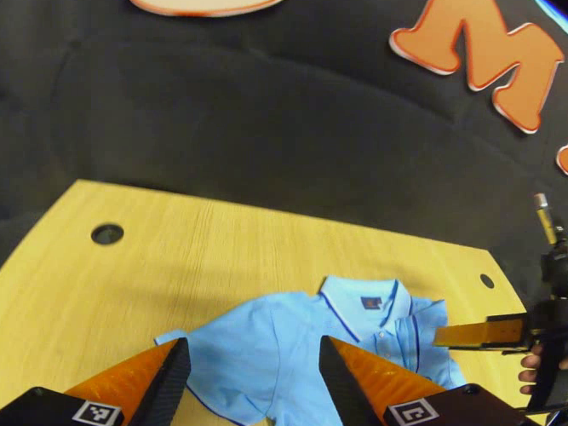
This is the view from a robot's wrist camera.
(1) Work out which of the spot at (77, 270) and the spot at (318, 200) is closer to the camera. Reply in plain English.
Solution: Looks like the spot at (77, 270).
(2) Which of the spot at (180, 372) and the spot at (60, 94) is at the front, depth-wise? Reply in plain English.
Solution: The spot at (180, 372) is closer.
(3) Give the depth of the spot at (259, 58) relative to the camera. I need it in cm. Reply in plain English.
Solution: Approximately 32.8 centimeters.
